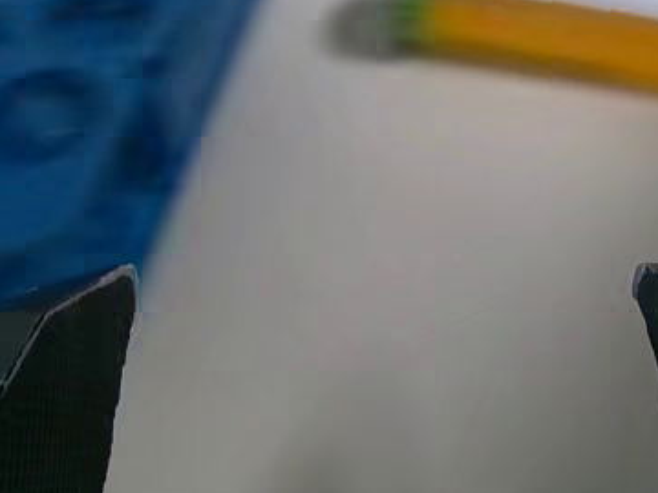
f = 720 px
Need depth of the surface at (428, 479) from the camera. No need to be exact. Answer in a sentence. The surface at (428, 479) has a depth from the camera of 145 millimeters.
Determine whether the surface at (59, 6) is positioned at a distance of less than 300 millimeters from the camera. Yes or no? Yes
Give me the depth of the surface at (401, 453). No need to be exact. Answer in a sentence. The camera is separated from the surface at (401, 453) by 149 millimeters.
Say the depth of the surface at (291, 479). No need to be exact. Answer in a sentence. The camera's distance to the surface at (291, 479) comes out to 146 millimeters.
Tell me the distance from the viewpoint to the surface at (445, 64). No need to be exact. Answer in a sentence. Looking through the camera, the surface at (445, 64) is about 216 millimeters away.
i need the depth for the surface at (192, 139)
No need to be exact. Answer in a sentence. The distance from the camera to the surface at (192, 139) is 196 millimeters.
